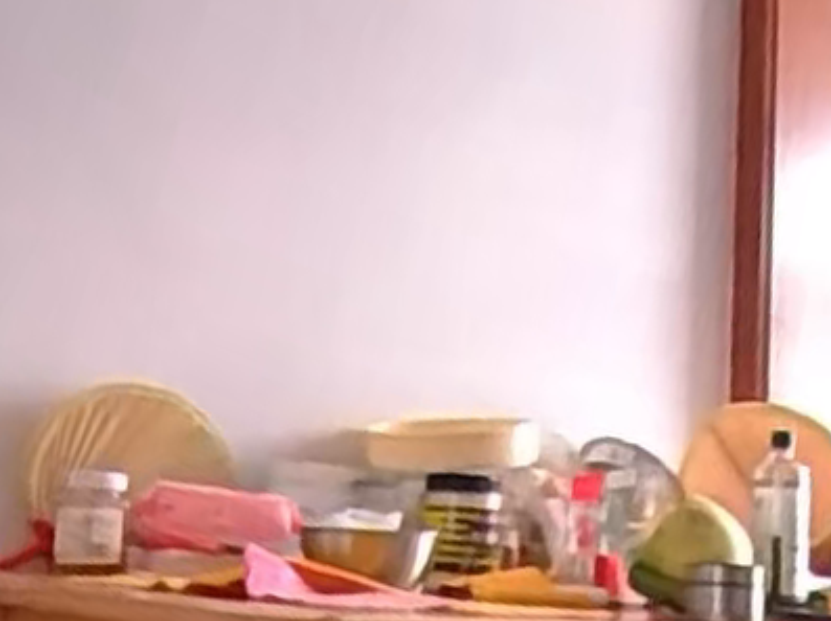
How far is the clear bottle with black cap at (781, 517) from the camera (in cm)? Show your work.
Edges: (782, 427), (781, 605)
Actual size ≈ 22.4 cm
Apparent size = sqrt((782 - 781)^2 + (605 - 427)^2) = 178 px
Focal length ≈ 1410 px
Depth = focal length * actual size / apparent size = 1410 * 22.4 / 178 = 177.4 cm
